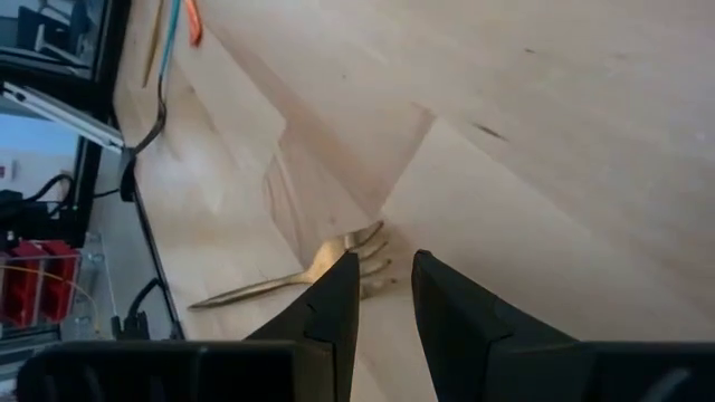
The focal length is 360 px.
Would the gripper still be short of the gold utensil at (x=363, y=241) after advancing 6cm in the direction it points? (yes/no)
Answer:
no
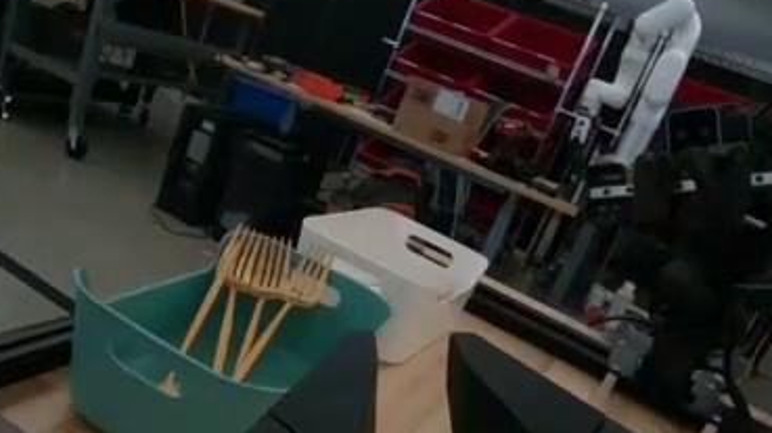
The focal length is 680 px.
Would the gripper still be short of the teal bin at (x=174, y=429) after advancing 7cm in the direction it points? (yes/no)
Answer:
yes
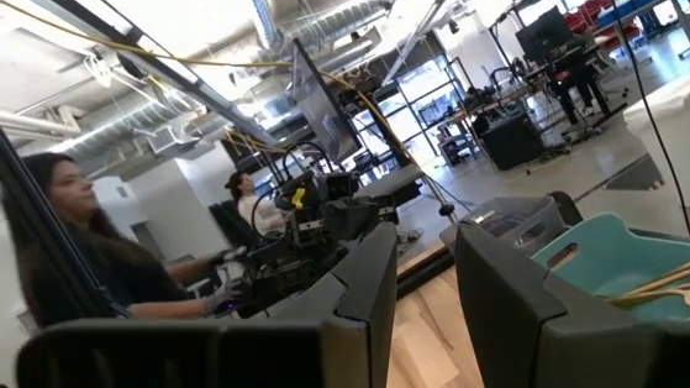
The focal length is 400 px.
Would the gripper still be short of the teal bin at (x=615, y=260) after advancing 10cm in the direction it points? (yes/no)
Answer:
yes
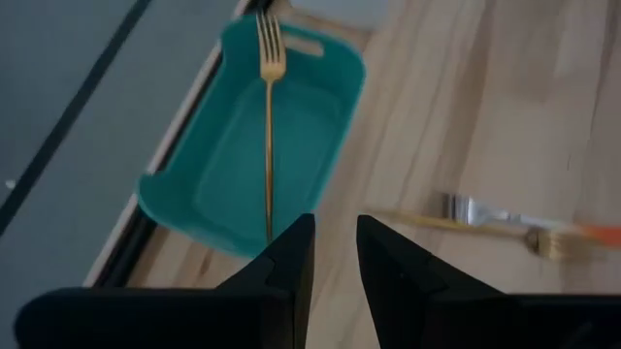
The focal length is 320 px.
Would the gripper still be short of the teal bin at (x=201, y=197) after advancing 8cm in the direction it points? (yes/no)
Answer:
yes
